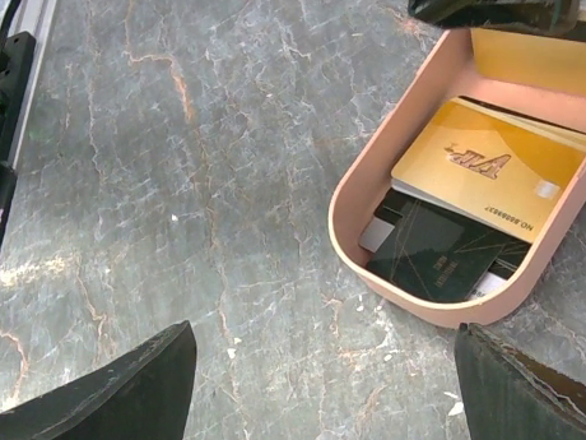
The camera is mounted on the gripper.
Tell me which way, left or right, the TCP should go for the card holder at pixel (446, 78).
Right
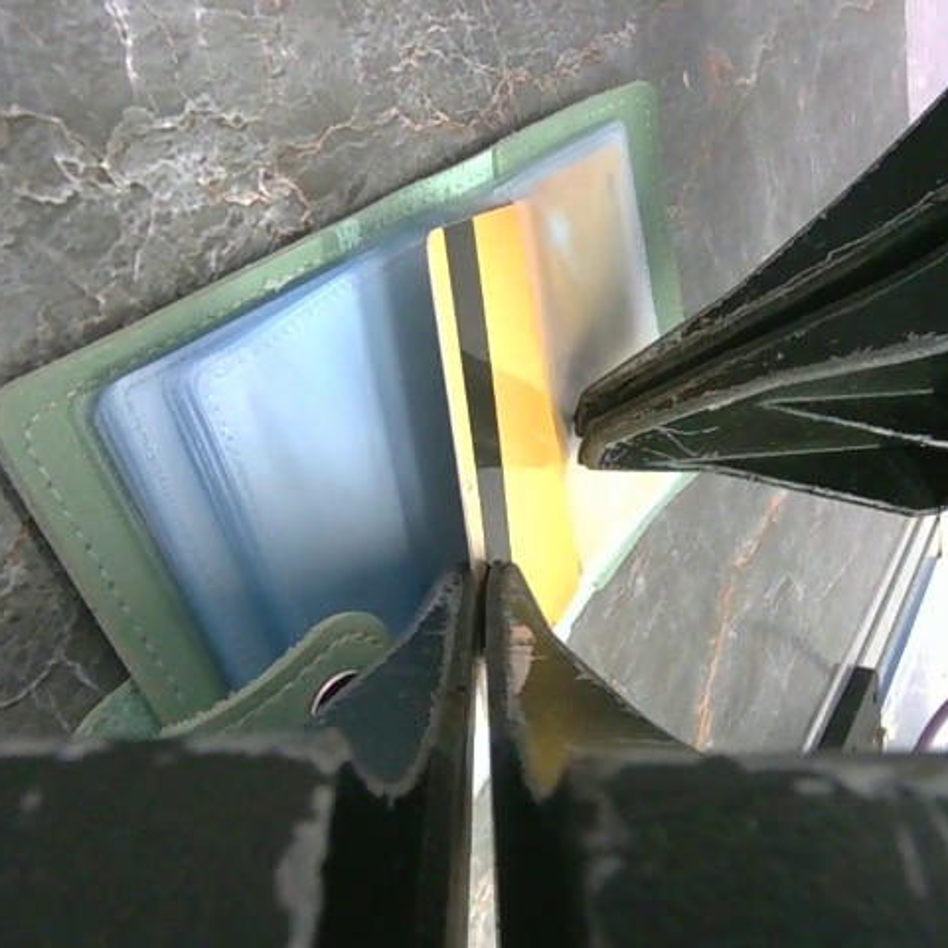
Tell me which way, left or right, the TCP should go for the sage-green folding card holder at pixel (38, 415).
Left
